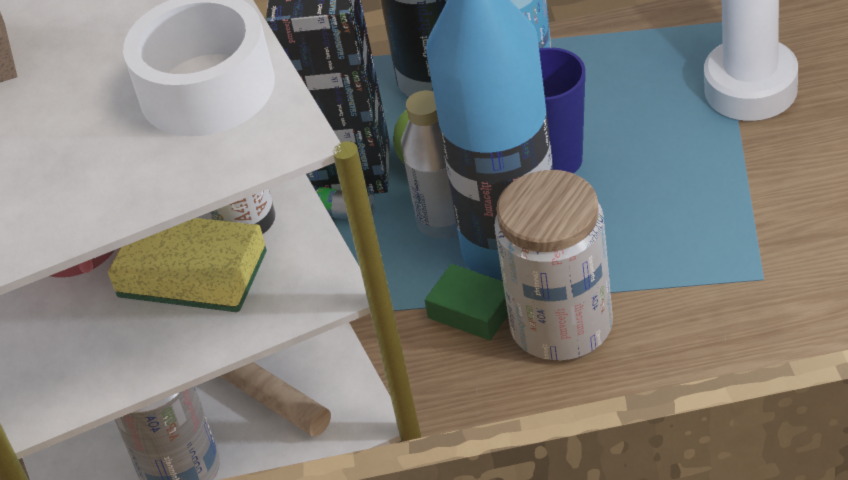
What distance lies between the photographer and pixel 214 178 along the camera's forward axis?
124.0cm

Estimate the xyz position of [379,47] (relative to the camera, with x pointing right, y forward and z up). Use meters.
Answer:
(-0.073, 2.994, 0.315)

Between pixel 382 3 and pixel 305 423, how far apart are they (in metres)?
0.43

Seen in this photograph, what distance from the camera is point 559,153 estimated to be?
1624 millimetres

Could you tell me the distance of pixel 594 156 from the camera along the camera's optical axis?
1664 mm

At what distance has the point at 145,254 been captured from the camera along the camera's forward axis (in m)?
1.38

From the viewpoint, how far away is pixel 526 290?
4.743 ft

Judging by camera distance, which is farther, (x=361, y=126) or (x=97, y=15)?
(x=361, y=126)

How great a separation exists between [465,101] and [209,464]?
1.146 ft

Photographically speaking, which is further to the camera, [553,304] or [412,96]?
[412,96]

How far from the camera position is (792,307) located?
1.51 m

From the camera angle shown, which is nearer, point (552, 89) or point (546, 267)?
point (546, 267)

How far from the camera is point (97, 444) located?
1.50 meters

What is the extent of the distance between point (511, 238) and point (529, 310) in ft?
0.25

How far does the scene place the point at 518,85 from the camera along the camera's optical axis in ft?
4.66

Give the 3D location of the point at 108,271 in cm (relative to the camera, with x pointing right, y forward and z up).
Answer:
(-23.7, 137.6, -2.4)

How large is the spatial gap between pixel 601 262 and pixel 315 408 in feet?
0.84
